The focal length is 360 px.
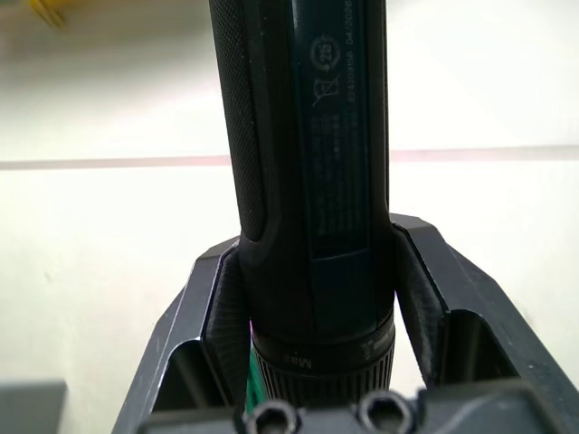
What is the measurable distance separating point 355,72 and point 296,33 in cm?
1.2

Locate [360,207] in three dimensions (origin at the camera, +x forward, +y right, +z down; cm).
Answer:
(6.9, 1.3, -0.2)

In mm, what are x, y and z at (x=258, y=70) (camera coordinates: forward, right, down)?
(61, -6, -25)

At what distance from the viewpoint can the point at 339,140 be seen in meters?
0.06

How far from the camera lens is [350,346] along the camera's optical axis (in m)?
0.08

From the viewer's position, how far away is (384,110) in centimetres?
6.8

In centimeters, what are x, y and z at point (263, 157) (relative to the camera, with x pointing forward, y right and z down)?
(6.5, -0.5, -1.1)

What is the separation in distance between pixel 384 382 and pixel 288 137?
0.223 feet

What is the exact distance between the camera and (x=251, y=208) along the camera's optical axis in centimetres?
7.1

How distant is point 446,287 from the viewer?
6.2 cm

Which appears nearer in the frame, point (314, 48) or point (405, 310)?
point (314, 48)

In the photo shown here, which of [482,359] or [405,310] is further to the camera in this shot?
[405,310]

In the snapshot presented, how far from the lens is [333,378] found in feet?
0.27

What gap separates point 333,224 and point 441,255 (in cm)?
2.2

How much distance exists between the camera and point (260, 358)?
0.289 ft

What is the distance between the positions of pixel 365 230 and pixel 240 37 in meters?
0.04

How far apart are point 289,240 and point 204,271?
20 millimetres

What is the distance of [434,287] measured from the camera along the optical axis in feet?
0.20

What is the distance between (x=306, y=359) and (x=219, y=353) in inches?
0.95

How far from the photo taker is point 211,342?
61 mm
